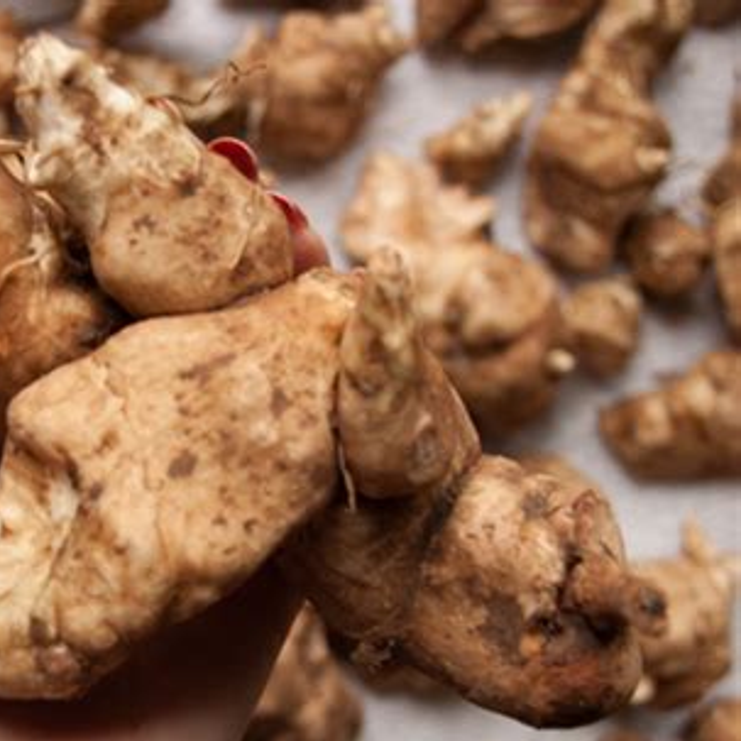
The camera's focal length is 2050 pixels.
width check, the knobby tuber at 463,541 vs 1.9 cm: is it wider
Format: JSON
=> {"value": true}
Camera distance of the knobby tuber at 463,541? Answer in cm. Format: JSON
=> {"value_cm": 33.4}
